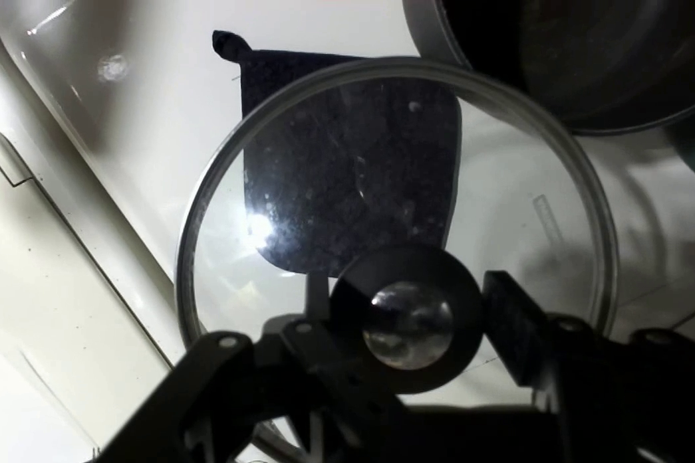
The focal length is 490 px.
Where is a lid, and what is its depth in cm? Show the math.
Pixel: (398, 151)
Edge pixels: (191, 204), (602, 192)
Apparent size = sqrt((602 - 191)^2 + (204 - 192)^2) = 411 px
Physical size ≈ 16.7 cm
Depth = focal length * physical size / apparent size = 490 * 16.7 / 411 = 19.9 cm
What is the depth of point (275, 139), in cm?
19.8
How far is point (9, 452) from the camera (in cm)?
46.4
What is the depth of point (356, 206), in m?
0.20
